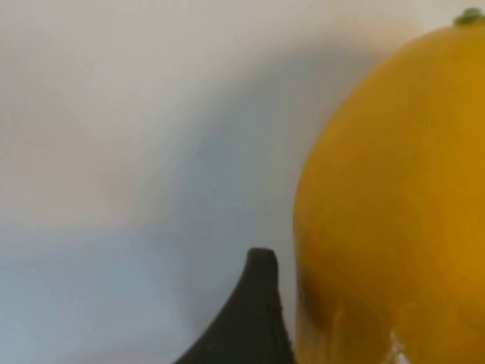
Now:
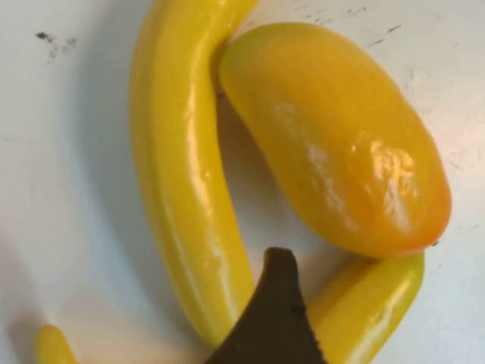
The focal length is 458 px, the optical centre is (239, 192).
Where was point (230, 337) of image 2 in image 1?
on the gripper
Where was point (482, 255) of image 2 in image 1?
out of view
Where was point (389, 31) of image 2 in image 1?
out of view
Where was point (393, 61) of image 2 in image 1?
out of view
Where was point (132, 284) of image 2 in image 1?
out of view
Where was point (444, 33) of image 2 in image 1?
out of view
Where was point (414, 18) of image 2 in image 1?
out of view
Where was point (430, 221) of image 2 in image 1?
out of view
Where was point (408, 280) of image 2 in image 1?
out of view
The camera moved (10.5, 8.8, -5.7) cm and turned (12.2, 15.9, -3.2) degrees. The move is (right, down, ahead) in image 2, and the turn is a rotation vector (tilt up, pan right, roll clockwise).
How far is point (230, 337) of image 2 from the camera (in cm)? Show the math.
Same point in image 1: it moves with the camera, so can't triangulate
Estimated depth ≈ 7.3 cm
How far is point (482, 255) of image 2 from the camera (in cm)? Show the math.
Same point in image 1: out of view, so can't triangulate
Estimated depth ≈ 26.4 cm
